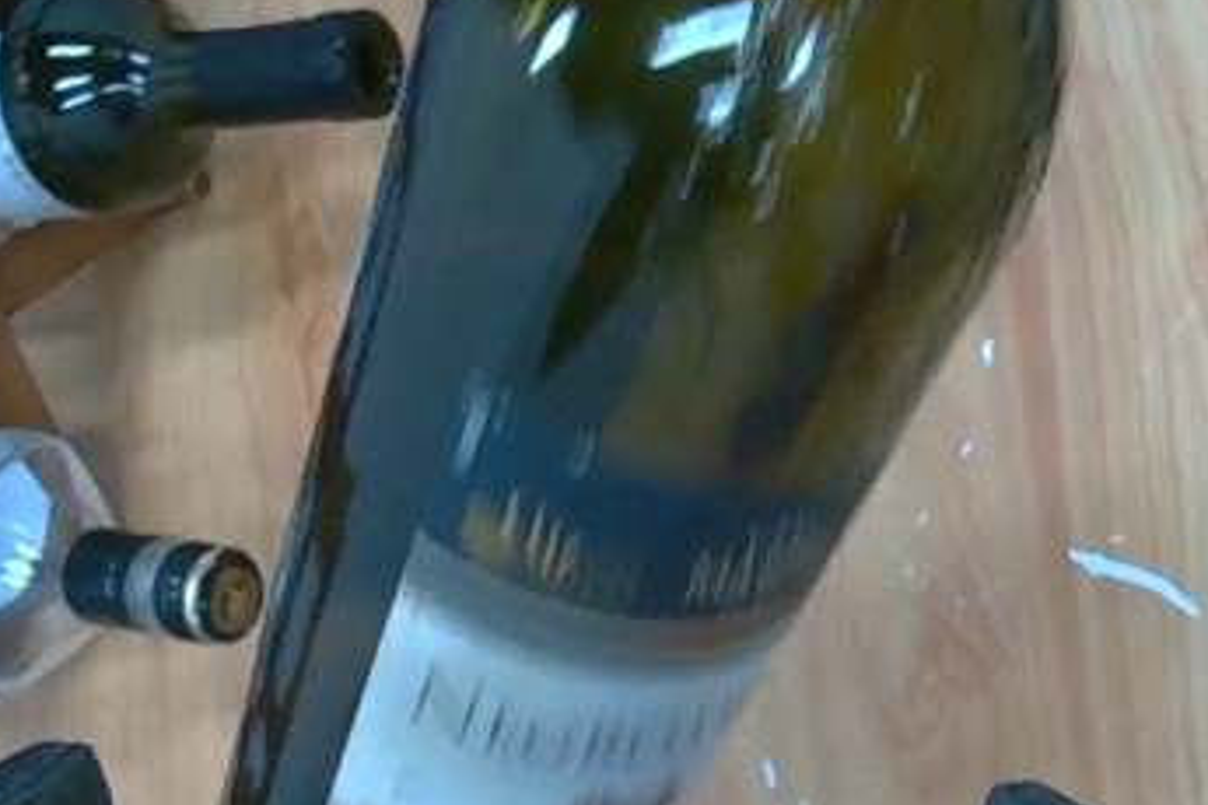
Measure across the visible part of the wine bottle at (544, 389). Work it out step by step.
Real size ≈ 7.2 cm
Edges: (345, 334), (872, 480)
Size in pixels = √((872 − 345)² + (480 − 334)²) = 547 px
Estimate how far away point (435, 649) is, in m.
0.205
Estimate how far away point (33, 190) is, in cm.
46.9
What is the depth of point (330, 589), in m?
0.215
